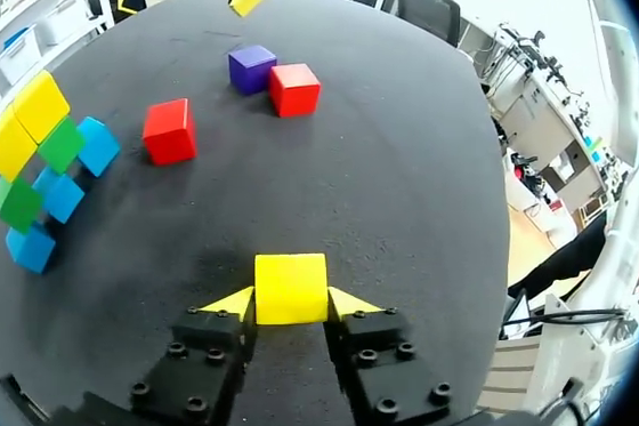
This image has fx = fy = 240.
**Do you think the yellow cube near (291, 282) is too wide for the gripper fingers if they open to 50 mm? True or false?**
false

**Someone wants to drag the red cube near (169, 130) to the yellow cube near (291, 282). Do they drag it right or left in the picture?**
right

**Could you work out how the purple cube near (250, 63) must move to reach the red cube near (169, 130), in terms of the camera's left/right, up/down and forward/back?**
42 mm left, 66 mm down, 38 mm back

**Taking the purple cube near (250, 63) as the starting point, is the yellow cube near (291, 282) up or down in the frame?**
down

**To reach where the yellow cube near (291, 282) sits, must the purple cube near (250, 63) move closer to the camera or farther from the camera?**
closer

